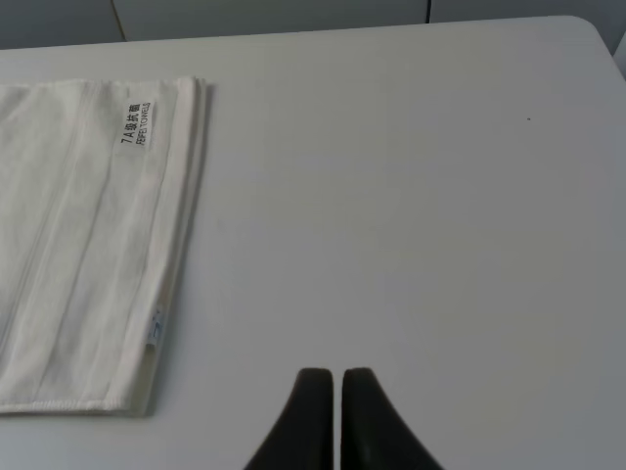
If the tiny tag located at (135, 132) slid sideways at a constant speed, which way, left or right, would get it out of the photo sooner?
left

To slide the towel located at (101, 156) to the horizontal centre of the photo, which way should it move, right or left?
right

